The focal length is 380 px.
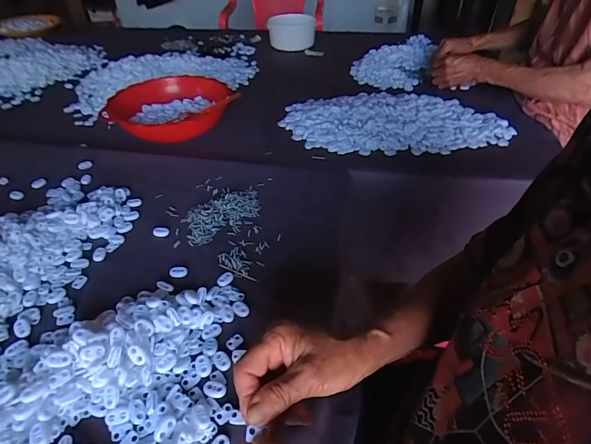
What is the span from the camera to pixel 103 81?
97.2 centimetres

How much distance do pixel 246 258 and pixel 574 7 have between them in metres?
0.80

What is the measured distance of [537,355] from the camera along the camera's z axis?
20.9cm

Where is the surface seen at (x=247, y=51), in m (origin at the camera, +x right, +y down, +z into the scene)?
(-0.148, -0.529, 1.179)

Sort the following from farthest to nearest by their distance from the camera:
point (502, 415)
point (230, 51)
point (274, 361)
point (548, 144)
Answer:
point (230, 51), point (548, 144), point (274, 361), point (502, 415)

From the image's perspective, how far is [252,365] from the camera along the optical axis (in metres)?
0.29

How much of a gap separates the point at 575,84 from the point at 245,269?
70.2 cm

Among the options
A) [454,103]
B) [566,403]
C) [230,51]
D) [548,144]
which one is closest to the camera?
[566,403]

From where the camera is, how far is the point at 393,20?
2390 millimetres

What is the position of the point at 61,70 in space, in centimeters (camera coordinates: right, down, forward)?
(-65.1, -42.2, 105.5)

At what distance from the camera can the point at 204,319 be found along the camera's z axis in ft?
1.40

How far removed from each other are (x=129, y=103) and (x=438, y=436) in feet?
2.67

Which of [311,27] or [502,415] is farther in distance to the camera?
[311,27]

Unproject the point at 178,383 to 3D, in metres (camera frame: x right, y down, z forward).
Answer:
(-0.116, 0.160, 0.375)

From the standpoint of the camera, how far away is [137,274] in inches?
19.14

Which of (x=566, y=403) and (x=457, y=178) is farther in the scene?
(x=457, y=178)

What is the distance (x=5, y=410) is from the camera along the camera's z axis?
341mm

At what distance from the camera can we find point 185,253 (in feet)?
1.70

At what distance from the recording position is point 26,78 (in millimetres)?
1000

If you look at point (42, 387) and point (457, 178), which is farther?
point (457, 178)

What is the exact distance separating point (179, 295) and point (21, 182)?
415mm

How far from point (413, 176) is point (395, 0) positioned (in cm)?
208.2

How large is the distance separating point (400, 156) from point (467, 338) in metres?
0.51
